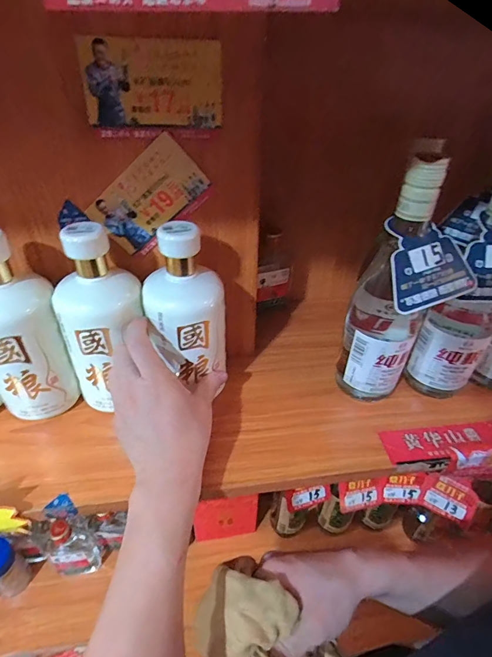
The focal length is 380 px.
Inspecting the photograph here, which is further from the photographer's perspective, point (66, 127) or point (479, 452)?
point (479, 452)

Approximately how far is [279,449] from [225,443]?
2.19 inches

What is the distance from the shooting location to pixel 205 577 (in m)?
0.619

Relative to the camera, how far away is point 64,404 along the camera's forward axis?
0.403 m

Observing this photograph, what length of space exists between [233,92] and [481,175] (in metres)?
0.349

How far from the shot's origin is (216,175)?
35.2 cm

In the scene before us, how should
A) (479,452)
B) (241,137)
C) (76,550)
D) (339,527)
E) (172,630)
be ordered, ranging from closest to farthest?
1. (172,630)
2. (241,137)
3. (479,452)
4. (76,550)
5. (339,527)

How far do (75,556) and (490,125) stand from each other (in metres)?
0.756

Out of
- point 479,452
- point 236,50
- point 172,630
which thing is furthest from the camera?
point 479,452

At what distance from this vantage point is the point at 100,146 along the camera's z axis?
32.4 centimetres

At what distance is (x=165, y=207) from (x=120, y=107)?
8.8 centimetres

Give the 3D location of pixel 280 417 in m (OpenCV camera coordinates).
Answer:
(0.039, 0.099, 0.419)

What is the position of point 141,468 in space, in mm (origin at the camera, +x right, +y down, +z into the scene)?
(-90, 120, 323)

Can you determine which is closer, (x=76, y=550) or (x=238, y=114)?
(x=238, y=114)

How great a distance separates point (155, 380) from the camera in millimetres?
323

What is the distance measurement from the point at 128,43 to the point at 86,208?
14.0cm

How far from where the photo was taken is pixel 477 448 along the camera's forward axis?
385mm

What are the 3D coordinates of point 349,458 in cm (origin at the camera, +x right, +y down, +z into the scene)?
(10.3, 13.0, 37.6)

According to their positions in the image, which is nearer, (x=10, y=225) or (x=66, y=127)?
(x=66, y=127)

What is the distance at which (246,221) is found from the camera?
0.384m

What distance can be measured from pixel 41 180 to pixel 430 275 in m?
0.357

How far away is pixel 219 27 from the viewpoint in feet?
0.941

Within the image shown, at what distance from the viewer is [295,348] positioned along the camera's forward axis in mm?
509
